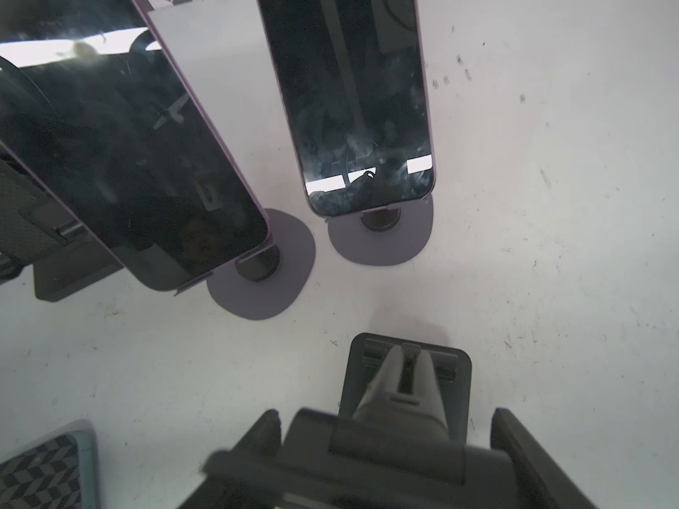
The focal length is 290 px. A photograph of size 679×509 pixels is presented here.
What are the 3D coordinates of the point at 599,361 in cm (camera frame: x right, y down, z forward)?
(16.0, 6.2, 15.1)

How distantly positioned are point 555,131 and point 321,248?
208 mm

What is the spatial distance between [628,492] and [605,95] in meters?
0.27

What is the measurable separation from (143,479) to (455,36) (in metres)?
0.42

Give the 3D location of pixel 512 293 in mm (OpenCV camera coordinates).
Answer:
(117, 25, 177)

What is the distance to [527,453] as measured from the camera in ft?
0.21

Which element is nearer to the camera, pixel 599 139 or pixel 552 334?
pixel 552 334

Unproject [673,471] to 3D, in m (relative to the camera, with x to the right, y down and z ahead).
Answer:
(0.182, 0.112, 0.125)

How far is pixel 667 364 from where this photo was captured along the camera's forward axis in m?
0.14

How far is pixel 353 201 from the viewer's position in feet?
0.51

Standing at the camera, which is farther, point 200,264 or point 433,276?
point 433,276

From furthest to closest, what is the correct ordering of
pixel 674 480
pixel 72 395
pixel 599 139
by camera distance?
pixel 72 395 > pixel 599 139 > pixel 674 480

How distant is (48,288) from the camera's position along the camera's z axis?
24.6cm

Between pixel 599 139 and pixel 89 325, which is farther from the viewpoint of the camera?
pixel 89 325

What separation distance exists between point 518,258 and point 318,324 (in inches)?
5.81

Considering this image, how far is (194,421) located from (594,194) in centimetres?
31.9

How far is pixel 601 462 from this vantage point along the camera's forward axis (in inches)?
5.33

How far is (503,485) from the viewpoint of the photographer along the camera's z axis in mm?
52

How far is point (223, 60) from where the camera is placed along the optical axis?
33.0 cm

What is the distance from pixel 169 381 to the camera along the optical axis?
8.48 inches

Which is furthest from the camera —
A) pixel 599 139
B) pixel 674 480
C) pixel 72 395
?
pixel 72 395

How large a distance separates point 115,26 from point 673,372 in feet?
1.04

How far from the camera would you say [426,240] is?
20.5cm
